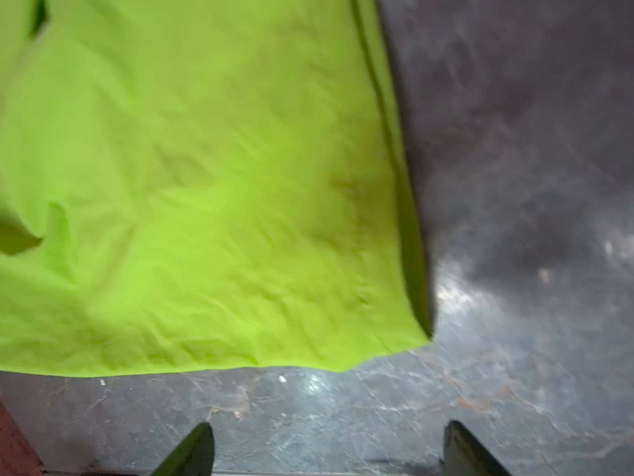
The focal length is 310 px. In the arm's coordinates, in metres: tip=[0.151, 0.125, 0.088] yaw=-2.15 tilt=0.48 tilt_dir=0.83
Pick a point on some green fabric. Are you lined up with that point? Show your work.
Green fabric: pixel (150, 154)
Spot straight below the gripper: (384, 326)
Offset right in the image ≈ -0.148 m
Offset up in the image ≈ 0.068 m
Image right, in the arm's axes = (cos(yaw), sin(yaw)) = (cos(-2.15), sin(-2.15)) = (-0.547, -0.837)
Image up, in the arm's axes = (-sin(yaw), cos(yaw)) = (0.837, -0.547)
Move = offset right × image right + offset up × image up = -0.148 × (-0.547, -0.837) + 0.068 × (0.837, -0.547) = (0.138, 0.087) m
Goal = tip + move = (0.151, 0.125) + (0.138, 0.087) = (0.289, 0.212) m
Length of the move = √(0.138² + 0.087²) = 0.163 m
Lined up (within 0.02 m)? 0.163 ≥ 0.02, so no
